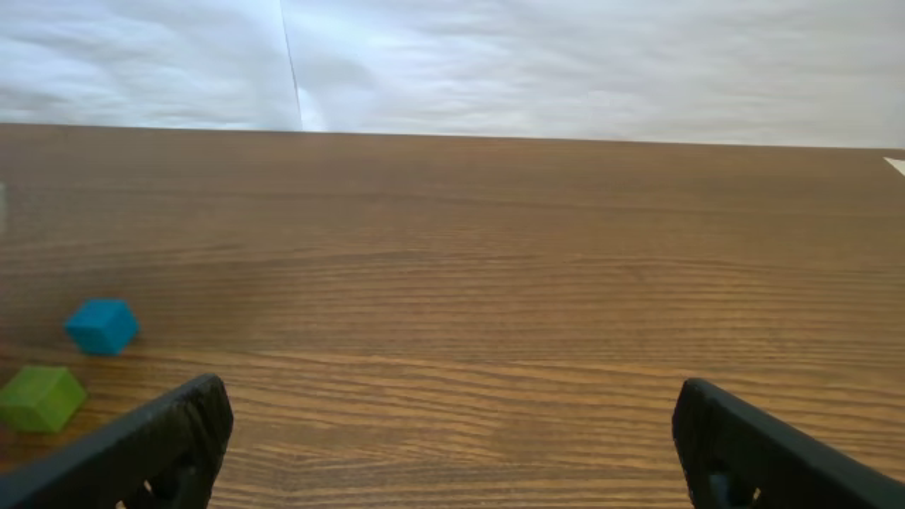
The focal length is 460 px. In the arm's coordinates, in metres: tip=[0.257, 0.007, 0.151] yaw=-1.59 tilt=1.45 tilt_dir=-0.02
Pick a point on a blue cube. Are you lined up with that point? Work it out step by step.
Blue cube: at (103, 325)
Going straight down, the gripper lands: below the picture
Offset right in the picture ≈ -0.230 m
Offset up in the picture ≈ 0.153 m
Picture right, in the arm's axes = (cos(yaw), sin(yaw)) = (cos(-1.59), sin(-1.59)) = (-0.019, -1.000)
Picture up, in the arm's axes = (-sin(yaw), cos(yaw)) = (1.000, -0.019)
Move = offset right × picture right + offset up × picture up = -0.230 × (-0.019, -1.000) + 0.153 × (1.000, -0.019) = (0.157, 0.227) m
New position = tip + move = (0.257, 0.007) + (0.157, 0.227) = (0.414, 0.234) m
Length of the move = √(0.157² + 0.227²) = 0.276 m
Lined up (within 0.02 m)? 0.276 ≥ 0.02, so no
